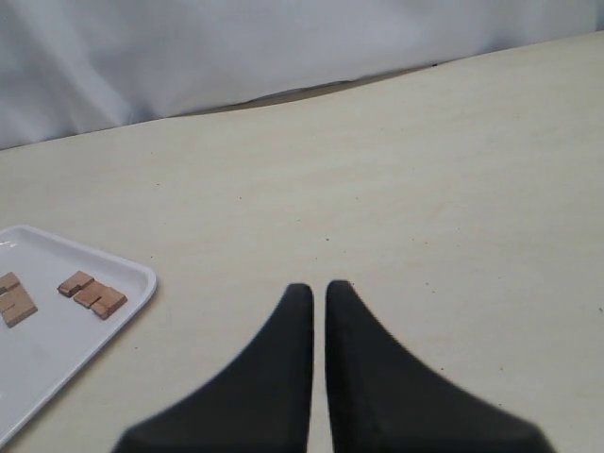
Relative to the camera, the point at (480, 70) sits at a depth of 64.2 cm.
In terms of distance to the camera, between the point at (418, 280) and the point at (403, 426) the larger belongs to the point at (418, 280).
Depth-wise, the point at (84, 271) exceeds the point at (125, 431) by 15.0 cm.
Judging by eye, the point at (97, 86) is 68.3 cm from the camera.
From where the picture was taken, the point at (350, 119) is about 60.5 cm away.
A straight line from the point at (97, 86) to the point at (84, 271) would be 33.9 cm long.
